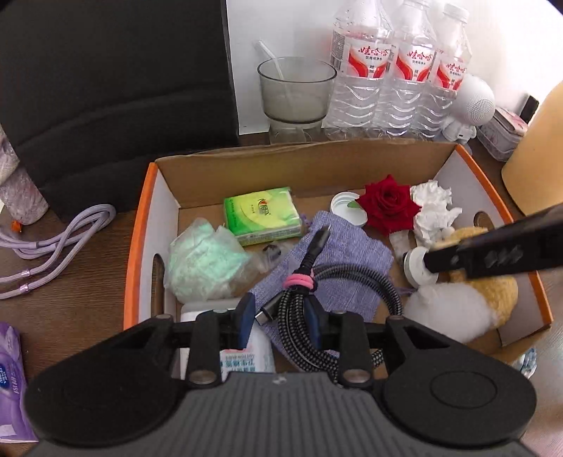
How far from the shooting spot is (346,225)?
0.231 m

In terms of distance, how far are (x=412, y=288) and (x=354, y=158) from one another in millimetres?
137

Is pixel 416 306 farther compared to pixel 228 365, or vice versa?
pixel 416 306

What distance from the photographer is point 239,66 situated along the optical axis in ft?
0.871

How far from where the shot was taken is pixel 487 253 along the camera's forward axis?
99 mm

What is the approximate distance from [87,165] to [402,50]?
36.2 cm

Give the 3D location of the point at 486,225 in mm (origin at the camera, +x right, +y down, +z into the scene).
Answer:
(219, -11, 216)

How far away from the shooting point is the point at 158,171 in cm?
21.1

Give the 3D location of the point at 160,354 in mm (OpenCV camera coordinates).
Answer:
(-36, 36, 68)

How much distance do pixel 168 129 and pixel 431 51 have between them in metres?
0.306

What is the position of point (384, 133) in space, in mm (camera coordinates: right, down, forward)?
(143, -140, 321)

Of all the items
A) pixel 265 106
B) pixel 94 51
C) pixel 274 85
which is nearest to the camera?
pixel 94 51

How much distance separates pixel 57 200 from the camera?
0.764 feet

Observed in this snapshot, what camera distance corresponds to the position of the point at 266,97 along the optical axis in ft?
0.836

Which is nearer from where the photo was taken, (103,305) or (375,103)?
(103,305)

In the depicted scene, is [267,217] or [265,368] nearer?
[265,368]

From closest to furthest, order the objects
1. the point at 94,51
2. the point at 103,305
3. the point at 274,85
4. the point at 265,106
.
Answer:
1. the point at 94,51
2. the point at 103,305
3. the point at 274,85
4. the point at 265,106

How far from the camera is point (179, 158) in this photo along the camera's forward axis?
0.692 feet

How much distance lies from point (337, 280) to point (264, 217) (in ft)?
0.282

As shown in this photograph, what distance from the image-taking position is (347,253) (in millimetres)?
221

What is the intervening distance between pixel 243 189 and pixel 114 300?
6.70 inches

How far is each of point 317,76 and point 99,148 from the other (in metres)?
0.251

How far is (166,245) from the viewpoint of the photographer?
21.4cm
